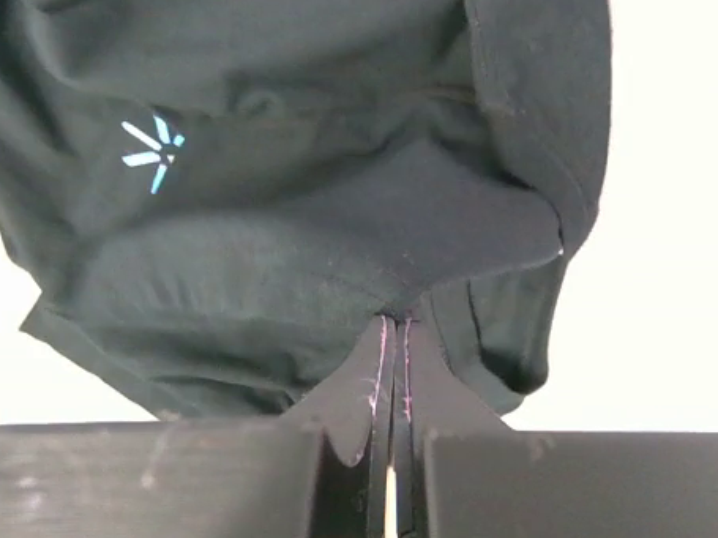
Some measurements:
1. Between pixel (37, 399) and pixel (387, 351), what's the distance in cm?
40.5 cm.
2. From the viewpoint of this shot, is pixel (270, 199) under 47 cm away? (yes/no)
Yes.
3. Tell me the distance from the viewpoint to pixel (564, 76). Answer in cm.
27.8 cm.
